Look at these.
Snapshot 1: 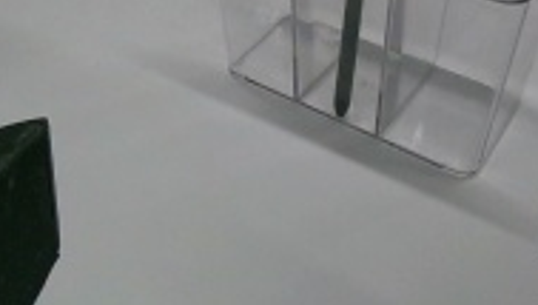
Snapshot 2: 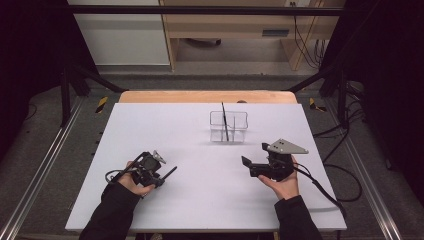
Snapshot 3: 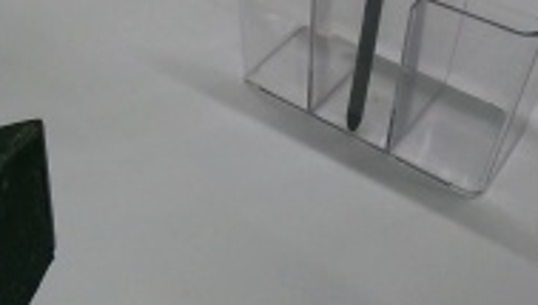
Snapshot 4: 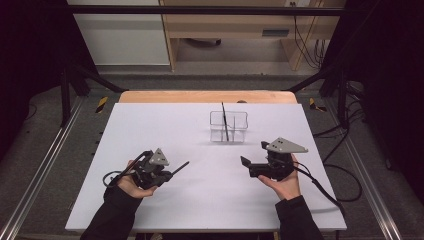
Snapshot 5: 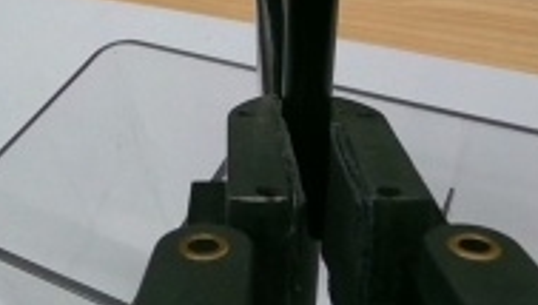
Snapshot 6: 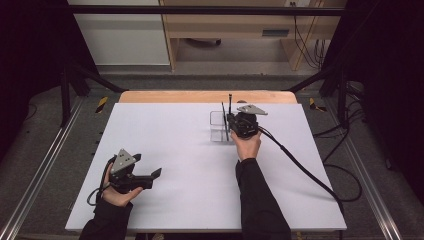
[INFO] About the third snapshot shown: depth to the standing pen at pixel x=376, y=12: 9 inches
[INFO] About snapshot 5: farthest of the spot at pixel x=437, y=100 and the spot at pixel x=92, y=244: the spot at pixel x=437, y=100
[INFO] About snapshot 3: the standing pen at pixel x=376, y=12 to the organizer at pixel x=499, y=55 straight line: 2 inches
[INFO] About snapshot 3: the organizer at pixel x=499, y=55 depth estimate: 8 inches
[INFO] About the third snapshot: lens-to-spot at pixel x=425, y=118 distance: 10 inches
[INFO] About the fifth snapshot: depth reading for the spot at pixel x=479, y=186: 5 inches
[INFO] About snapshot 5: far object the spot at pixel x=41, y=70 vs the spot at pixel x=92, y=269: the spot at pixel x=41, y=70
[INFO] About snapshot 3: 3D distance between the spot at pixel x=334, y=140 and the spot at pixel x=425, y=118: 2 inches
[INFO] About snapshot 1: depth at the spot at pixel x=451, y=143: 10 inches
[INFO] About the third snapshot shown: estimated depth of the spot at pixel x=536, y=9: 10 inches
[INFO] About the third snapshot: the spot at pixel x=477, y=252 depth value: 10 inches
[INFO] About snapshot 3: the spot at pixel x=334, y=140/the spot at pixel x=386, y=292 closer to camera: the spot at pixel x=386, y=292
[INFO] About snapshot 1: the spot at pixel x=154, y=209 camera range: 10 inches
